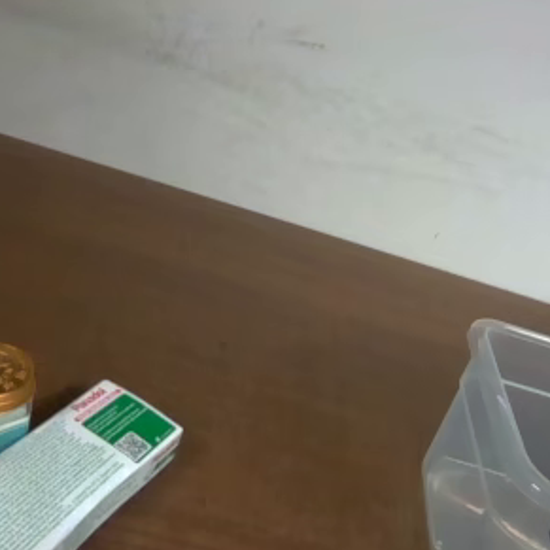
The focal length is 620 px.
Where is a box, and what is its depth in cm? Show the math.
Pixel: (42, 496)
Edge pixels: (4, 454), (86, 538)
Apparent size = √((86 - 4)² + (538 - 454)²) = 117 px
Physical size ≈ 4.9 cm
Depth = focal length × physical size / apparent size = 620 × 4.9 / 117 = 26.0 cm
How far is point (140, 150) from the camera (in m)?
0.62
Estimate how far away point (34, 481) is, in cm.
25.2
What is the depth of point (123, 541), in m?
0.27
